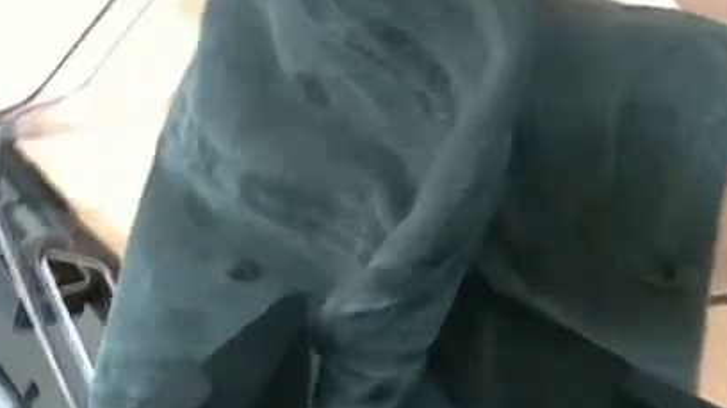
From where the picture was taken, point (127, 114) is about thirty-six centimetres away.
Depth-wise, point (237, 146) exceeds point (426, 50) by two centimetres.
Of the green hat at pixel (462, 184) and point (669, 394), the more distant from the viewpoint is the green hat at pixel (462, 184).
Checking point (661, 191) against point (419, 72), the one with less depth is point (419, 72).
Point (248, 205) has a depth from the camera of twelve centimetres.
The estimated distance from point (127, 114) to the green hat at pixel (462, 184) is thirty-two centimetres.
